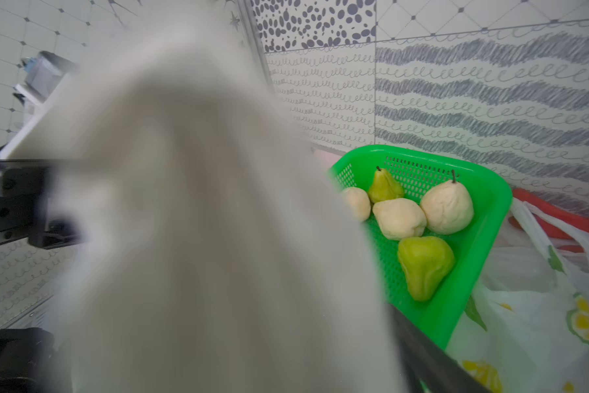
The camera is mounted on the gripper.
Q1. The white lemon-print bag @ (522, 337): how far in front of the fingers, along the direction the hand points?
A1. 8.2 cm.

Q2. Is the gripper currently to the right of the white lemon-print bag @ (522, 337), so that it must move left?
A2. Nope.

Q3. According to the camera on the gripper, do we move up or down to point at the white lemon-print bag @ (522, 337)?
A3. Down.

